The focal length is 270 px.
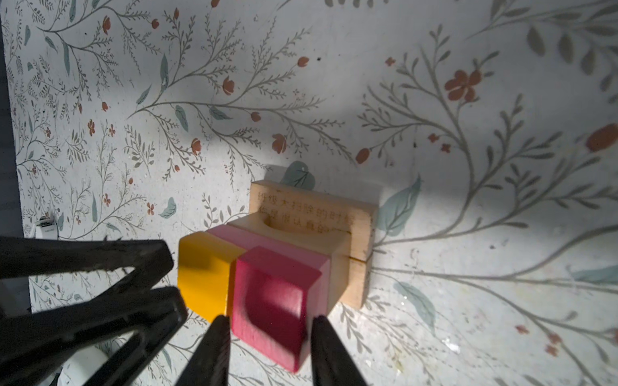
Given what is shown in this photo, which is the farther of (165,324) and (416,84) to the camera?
(416,84)

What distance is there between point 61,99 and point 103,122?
0.352ft

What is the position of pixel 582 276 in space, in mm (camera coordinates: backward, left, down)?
(-121, -103, 29)

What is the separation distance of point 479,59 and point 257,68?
0.12m

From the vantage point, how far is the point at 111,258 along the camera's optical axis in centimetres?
10.1

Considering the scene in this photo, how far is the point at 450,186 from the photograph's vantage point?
0.13 metres

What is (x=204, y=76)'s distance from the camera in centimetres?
18.7

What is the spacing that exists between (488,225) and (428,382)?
0.272 feet

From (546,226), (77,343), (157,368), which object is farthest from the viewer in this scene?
(157,368)

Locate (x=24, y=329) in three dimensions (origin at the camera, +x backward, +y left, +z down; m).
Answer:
(-0.064, 0.076, 0.035)

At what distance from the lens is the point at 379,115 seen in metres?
0.14

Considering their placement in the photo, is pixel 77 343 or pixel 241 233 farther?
pixel 241 233

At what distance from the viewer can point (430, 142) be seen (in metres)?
0.13

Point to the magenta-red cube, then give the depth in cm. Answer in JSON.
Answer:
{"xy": [271, 295], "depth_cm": 9.5}

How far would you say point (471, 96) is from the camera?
125mm

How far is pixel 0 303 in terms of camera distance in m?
0.09

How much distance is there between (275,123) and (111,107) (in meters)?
0.20

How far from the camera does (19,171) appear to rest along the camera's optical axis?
39.8 cm
